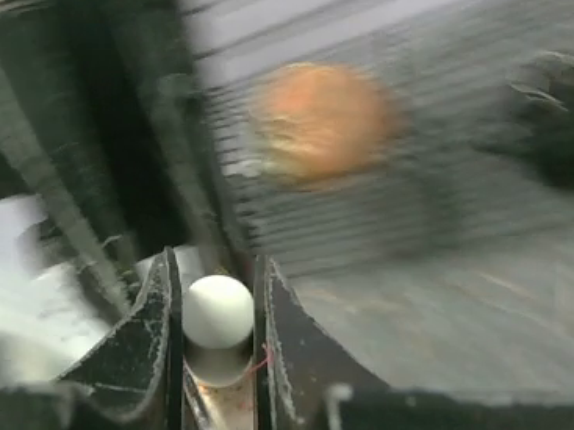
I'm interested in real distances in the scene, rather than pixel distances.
point (468, 296) to point (135, 363) dist - 556 mm
distance from point (335, 229) to point (388, 227) - 63 mm
range to point (135, 363) - 86 mm
point (222, 44) distance to camera - 762 mm
depth to point (185, 21) - 168 mm
